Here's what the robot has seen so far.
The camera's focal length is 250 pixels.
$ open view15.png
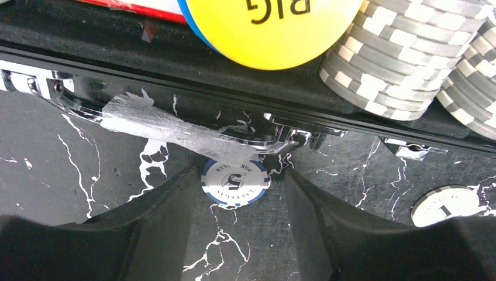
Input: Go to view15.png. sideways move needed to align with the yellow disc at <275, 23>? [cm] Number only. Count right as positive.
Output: +1.1
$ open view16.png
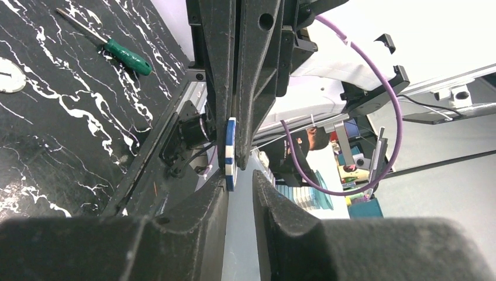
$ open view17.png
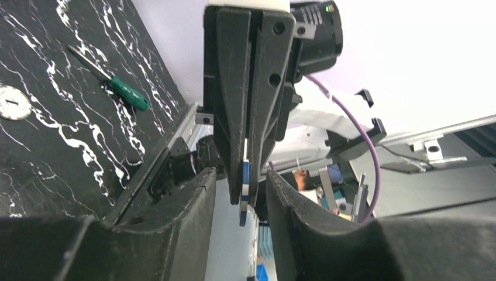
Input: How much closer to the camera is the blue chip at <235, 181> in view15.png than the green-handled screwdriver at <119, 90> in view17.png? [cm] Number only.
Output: 29.9
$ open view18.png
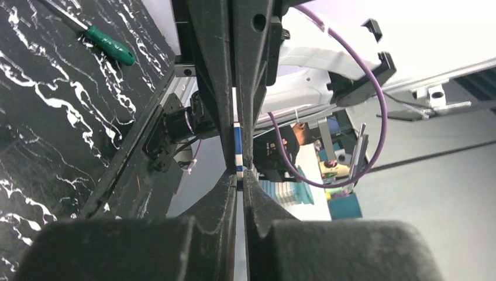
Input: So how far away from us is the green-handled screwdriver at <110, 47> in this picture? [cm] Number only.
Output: 41.4
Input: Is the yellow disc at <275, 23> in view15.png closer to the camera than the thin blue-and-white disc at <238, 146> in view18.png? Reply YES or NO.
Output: YES.
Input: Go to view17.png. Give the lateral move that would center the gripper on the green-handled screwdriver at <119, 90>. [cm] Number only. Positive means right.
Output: -21.8
